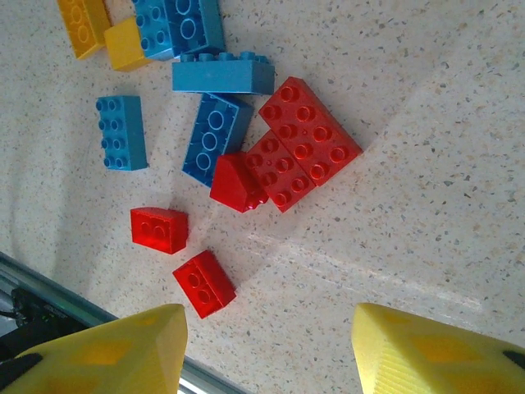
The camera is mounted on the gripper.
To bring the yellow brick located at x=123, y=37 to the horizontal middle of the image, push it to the right.
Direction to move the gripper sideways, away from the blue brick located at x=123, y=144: right.
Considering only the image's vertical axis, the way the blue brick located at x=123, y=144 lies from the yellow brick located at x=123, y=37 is down.
